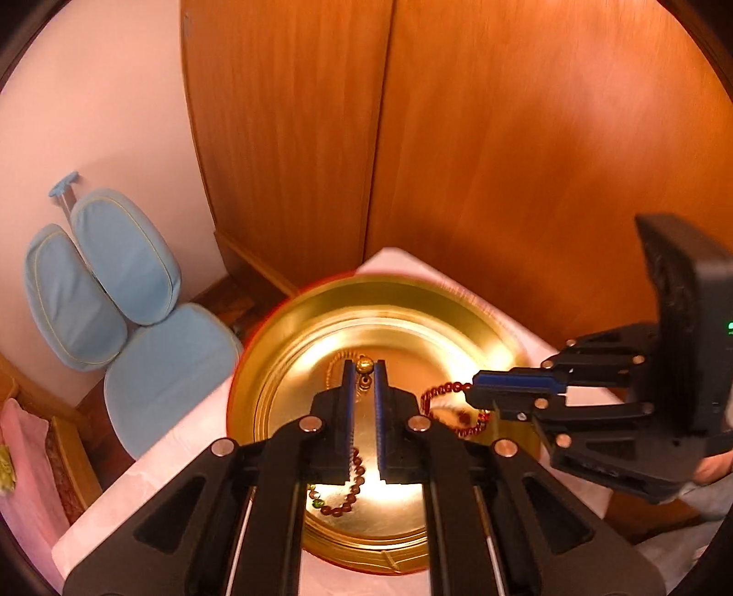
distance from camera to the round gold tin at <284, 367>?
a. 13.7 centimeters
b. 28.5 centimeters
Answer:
b. 28.5 centimeters
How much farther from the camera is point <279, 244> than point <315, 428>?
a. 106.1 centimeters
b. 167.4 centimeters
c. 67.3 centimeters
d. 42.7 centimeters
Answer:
c. 67.3 centimeters
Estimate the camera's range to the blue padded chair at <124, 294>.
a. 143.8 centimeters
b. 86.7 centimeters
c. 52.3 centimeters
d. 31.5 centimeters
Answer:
c. 52.3 centimeters
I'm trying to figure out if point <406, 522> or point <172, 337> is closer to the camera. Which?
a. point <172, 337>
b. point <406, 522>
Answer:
b. point <406, 522>
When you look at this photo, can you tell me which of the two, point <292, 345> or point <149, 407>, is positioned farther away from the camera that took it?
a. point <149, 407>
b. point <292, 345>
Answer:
a. point <149, 407>
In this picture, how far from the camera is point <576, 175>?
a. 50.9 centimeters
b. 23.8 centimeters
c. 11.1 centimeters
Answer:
b. 23.8 centimeters
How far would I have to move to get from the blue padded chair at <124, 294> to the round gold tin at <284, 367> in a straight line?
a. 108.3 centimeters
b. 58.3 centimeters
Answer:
b. 58.3 centimeters
